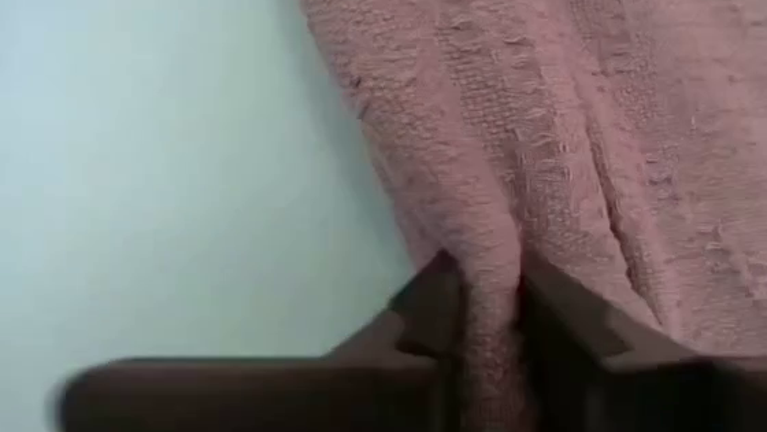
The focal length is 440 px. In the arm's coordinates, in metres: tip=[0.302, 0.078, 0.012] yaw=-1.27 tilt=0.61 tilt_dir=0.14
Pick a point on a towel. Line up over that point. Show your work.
Towel: pixel (575, 107)
Going straight down, the gripper lands at: (482, 268)
Error right in the picture ≈ 0.028 m
Error up in the picture ≈ 0.045 m
Picture right, in the arm's axes = (cos(yaw), sin(yaw)) = (cos(-1.27), sin(-1.27)) = (0.296, -0.955)
Picture up, in the arm's axes = (-sin(yaw), cos(yaw)) = (0.955, 0.296)
Move = error right × picture right + error up × picture up = 0.028 × (0.296, -0.955) + 0.045 × (0.955, 0.296) = (0.051, -0.013) m
Target = tip + move = (0.302, 0.078) + (0.051, -0.013) = (0.353, 0.065) m
Length of the move = √(0.051² + (-0.013)²) = 0.053 m
Lined up before moving (within 0.02 m)? 0.053 ≥ 0.02, so no
